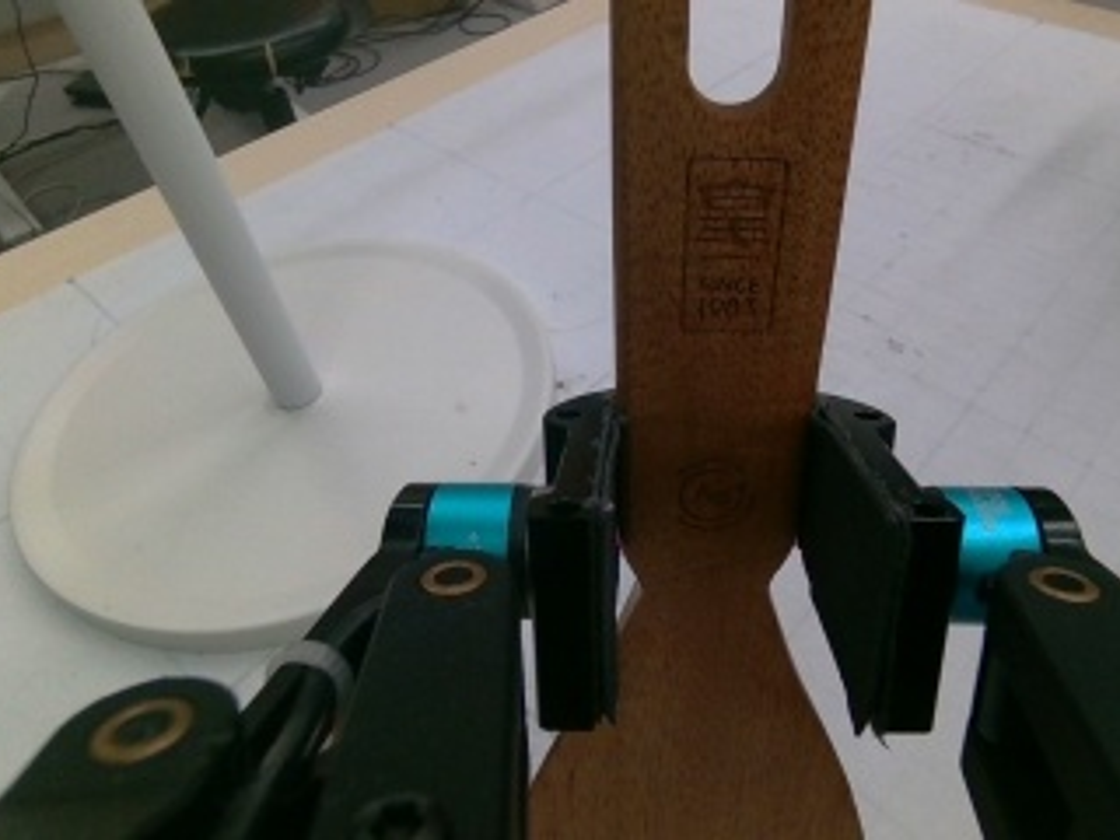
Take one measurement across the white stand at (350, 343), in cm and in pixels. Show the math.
Physical size ≈ 18.9 cm
Opposite edges: (132, 322), (546, 362)
Size in pixels = √((546 - 132)² + (362 - 322)²) = 416 px
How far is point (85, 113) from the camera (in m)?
1.867
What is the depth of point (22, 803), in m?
0.044
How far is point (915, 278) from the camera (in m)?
0.365
